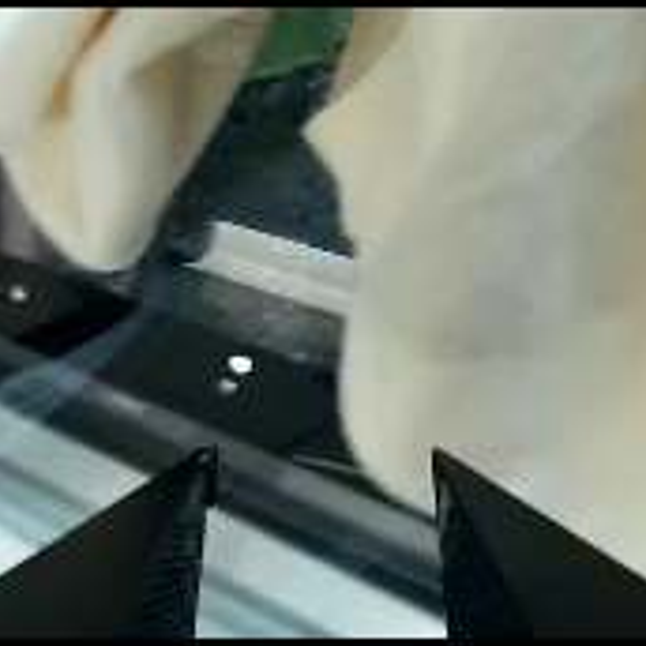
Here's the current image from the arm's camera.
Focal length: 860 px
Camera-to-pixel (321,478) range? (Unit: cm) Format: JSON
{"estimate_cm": 29.7}
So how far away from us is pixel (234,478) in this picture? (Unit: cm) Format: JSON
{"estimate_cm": 32.1}
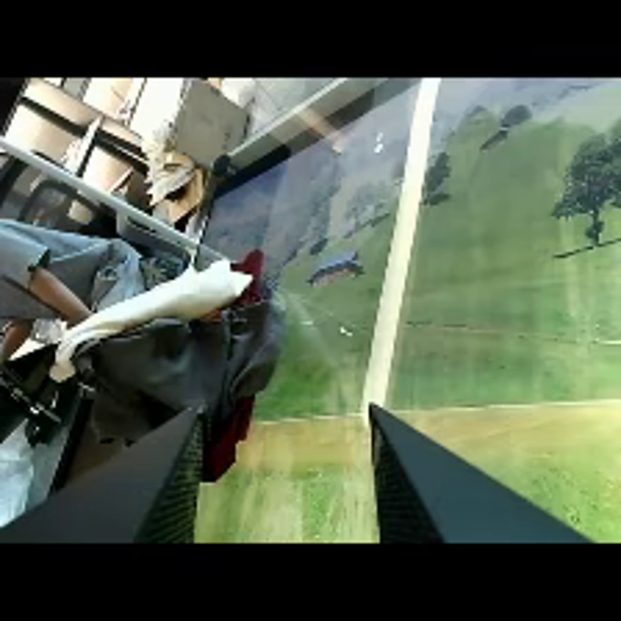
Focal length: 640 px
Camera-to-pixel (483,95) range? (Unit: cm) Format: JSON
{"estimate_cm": 81.6}
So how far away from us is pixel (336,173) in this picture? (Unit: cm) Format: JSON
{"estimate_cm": 102.5}
